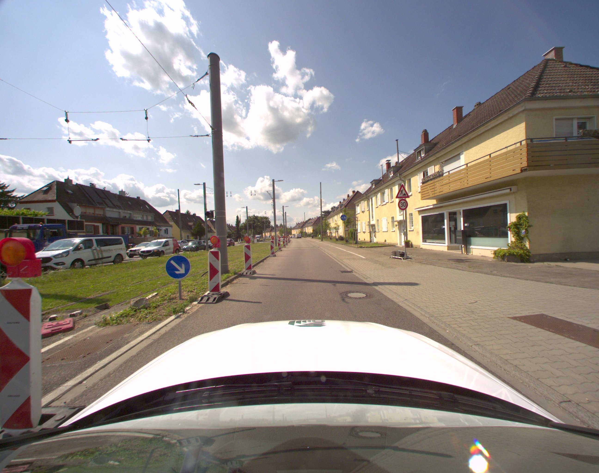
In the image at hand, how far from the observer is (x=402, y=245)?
20.1 metres

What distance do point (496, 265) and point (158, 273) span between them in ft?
48.9

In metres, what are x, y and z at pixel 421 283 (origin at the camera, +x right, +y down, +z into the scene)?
(3.34, 1.36, 6.33)

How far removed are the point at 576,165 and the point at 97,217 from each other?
4974 cm

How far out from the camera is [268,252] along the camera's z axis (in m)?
20.5

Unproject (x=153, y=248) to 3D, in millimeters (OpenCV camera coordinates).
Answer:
(-13824, 1201, 20618)

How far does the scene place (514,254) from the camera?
9.12 metres

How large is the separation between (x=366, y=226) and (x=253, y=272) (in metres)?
24.5

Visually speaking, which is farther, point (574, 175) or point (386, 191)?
point (386, 191)

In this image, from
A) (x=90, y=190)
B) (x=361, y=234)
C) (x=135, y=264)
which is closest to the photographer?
(x=135, y=264)

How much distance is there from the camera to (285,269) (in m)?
10.1

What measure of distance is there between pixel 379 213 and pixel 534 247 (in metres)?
17.0

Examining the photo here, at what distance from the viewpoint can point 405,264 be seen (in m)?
9.97

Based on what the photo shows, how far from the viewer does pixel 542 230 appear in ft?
29.9

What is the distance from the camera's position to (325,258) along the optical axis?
14.6 m

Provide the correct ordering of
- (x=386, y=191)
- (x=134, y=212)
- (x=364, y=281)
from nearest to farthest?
(x=364, y=281), (x=386, y=191), (x=134, y=212)

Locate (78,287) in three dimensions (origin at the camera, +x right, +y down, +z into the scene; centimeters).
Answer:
(-839, 191, 835)

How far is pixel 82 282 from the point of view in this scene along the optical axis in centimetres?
925

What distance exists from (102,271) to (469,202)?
20.1 m

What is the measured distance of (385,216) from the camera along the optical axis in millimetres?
24276

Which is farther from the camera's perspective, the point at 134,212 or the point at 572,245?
the point at 134,212

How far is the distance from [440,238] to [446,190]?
3946 millimetres

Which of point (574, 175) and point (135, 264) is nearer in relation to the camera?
point (574, 175)
